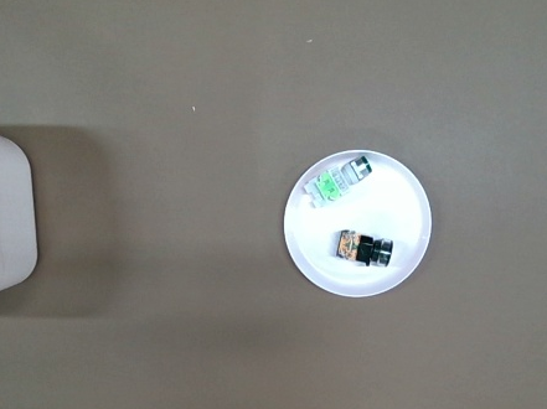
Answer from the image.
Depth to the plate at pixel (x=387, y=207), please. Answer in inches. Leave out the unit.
24.1
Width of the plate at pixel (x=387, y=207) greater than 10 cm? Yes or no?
Yes
